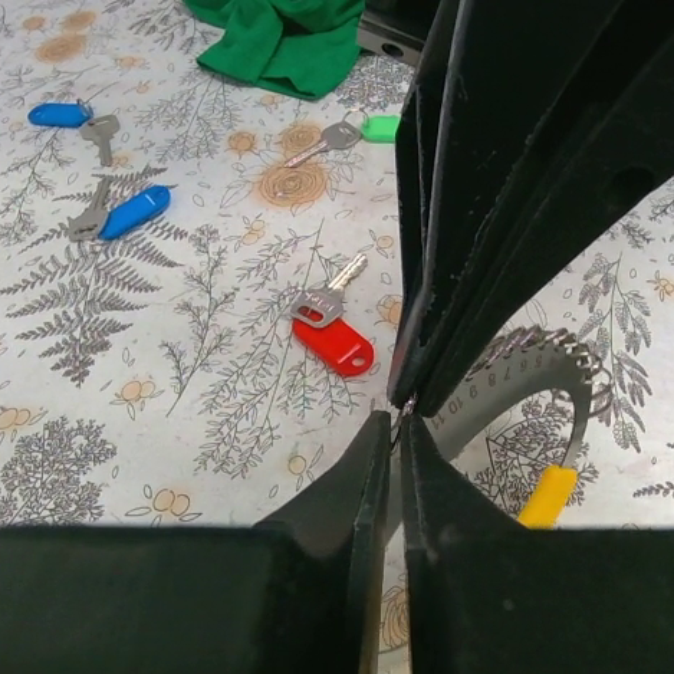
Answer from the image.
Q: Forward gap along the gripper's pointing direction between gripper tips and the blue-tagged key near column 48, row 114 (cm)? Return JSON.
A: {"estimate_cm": 29.0}
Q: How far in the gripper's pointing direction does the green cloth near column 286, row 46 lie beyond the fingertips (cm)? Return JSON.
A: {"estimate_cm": 34.3}
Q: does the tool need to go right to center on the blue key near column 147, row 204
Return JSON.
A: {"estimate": false}
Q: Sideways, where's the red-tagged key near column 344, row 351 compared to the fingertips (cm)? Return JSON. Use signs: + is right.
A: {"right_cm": -2.6}
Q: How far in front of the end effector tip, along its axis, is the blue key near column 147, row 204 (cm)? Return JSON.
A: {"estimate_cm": 19.5}
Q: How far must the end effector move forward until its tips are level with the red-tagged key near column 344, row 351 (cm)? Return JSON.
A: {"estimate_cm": 8.9}
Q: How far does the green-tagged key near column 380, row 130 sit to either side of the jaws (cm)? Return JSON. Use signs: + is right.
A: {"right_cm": -1.3}
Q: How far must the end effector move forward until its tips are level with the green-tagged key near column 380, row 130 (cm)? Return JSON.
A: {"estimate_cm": 25.0}
